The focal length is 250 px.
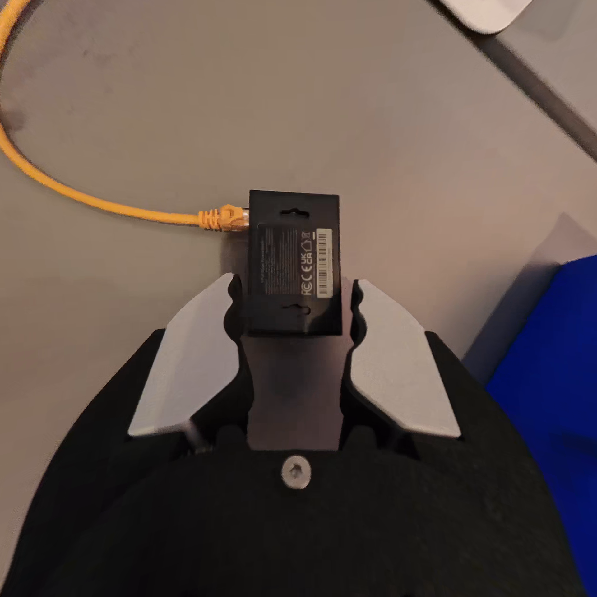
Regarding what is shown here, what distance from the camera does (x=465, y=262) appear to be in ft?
0.598

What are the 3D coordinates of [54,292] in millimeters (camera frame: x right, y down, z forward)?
(-141, -4, 144)

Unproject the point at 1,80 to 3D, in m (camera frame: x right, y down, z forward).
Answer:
(-0.179, -0.131, 0.151)

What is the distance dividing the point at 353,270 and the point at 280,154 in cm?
9.3

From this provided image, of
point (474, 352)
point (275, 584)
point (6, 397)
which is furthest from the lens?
point (474, 352)

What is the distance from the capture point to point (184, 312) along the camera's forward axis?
0.096 meters

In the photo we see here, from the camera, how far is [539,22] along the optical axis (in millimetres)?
211

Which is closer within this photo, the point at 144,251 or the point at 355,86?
the point at 144,251

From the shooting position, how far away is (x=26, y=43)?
0.154 metres

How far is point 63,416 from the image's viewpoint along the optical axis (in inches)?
5.47

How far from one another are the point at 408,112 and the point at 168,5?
0.593 feet

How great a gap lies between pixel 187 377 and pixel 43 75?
21.9 centimetres

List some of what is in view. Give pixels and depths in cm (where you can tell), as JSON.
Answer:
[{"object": "switch", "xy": [293, 261], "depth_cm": 12.7}, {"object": "desk", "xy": [323, 97], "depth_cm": 17.8}, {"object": "orange cord", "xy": [97, 200]}]

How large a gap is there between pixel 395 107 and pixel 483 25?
0.105 metres

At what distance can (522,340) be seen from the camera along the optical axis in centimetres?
16.9

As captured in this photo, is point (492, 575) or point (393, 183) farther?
point (393, 183)

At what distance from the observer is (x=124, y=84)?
0.161 m

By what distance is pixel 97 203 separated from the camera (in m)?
0.147
